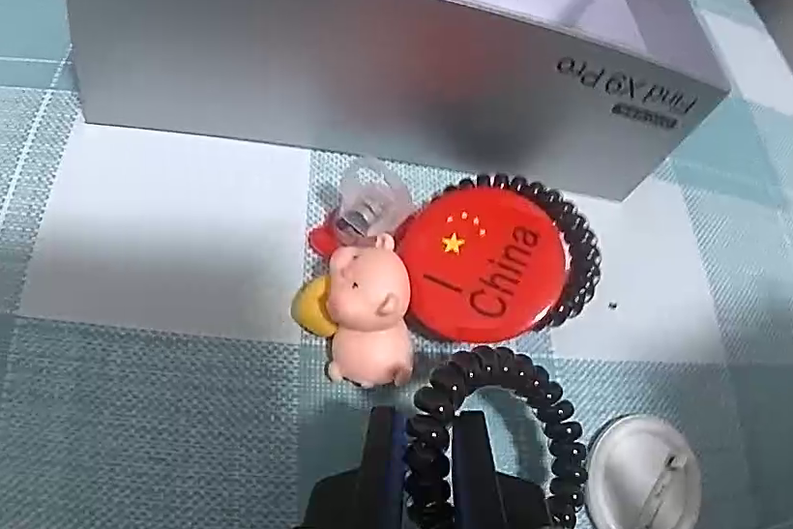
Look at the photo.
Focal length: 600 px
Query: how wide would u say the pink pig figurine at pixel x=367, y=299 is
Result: 18 mm
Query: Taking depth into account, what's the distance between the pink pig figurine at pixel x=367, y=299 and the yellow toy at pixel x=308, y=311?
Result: 17 mm
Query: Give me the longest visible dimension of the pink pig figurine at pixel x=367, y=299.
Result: 33 mm
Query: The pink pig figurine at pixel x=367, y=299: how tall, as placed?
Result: 19 mm
